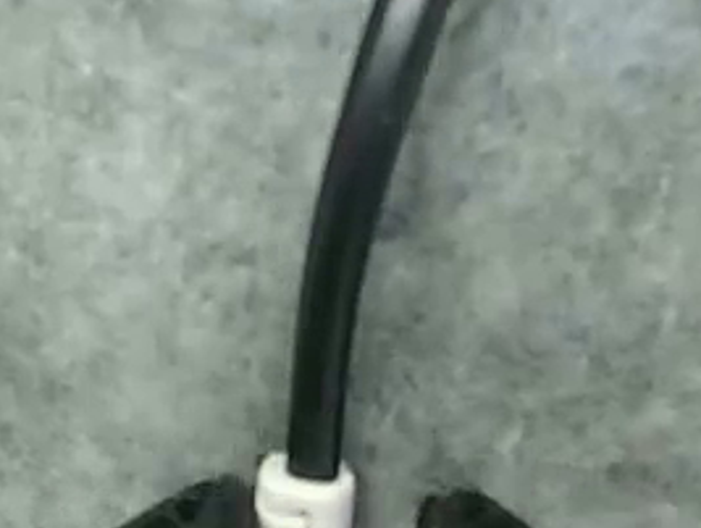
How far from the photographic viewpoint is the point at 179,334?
11.1cm

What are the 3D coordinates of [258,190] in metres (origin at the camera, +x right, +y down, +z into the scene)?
(-0.008, -0.006, 0.104)

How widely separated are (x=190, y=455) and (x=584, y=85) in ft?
0.17

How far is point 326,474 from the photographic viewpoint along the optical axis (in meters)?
0.11

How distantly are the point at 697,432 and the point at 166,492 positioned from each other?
0.05 metres

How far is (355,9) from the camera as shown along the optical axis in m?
0.10

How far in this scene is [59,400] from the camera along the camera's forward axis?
0.376 ft

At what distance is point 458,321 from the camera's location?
11.0 cm

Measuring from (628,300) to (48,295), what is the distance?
5.3 centimetres

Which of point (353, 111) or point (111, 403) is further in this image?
point (111, 403)

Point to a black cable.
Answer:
(397, 66)

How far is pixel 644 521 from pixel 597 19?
0.05m

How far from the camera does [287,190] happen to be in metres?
0.10

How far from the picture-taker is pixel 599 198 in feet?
0.34

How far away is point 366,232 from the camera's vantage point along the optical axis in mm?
97

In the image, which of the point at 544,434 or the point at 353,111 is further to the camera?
the point at 544,434

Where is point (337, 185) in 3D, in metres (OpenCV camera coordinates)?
(-0.001, -0.006, 0.095)

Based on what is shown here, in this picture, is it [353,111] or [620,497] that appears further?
[620,497]
